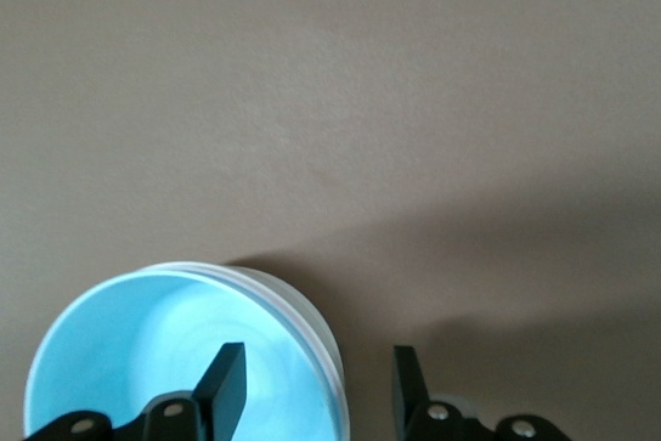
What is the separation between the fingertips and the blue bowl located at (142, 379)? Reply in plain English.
Estimated at 96 mm.
